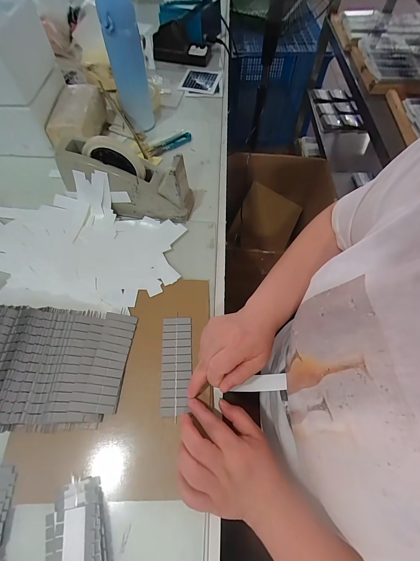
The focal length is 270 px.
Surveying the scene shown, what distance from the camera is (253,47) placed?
54.66 inches

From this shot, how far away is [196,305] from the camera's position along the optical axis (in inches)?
16.02

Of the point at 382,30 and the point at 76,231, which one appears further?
the point at 382,30

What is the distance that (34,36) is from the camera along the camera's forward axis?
1.593 feet

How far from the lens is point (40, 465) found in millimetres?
308

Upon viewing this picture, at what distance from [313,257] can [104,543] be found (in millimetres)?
411

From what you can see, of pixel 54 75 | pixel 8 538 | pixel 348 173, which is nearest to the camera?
pixel 8 538

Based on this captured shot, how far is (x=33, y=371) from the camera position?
1.038ft

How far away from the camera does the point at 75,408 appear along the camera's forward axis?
31.9 cm

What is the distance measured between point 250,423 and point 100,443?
17.7 centimetres

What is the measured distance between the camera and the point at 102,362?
1.151ft

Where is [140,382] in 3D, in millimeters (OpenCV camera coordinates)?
(-89, 130, 348)

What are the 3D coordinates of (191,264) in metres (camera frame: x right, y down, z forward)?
(-0.030, -0.027, 0.442)

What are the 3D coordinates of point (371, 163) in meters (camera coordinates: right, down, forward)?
(0.663, -0.482, 1.117)

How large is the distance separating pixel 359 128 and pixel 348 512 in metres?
1.435

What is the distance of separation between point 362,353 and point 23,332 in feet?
1.219

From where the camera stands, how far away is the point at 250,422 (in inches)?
12.78

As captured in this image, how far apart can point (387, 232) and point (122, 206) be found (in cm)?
39.7

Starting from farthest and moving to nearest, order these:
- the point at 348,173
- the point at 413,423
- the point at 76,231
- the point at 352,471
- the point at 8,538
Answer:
the point at 348,173 → the point at 76,231 → the point at 8,538 → the point at 352,471 → the point at 413,423

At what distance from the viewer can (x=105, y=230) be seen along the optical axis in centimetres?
45.8

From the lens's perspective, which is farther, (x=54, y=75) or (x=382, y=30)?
(x=382, y=30)

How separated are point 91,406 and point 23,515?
119mm
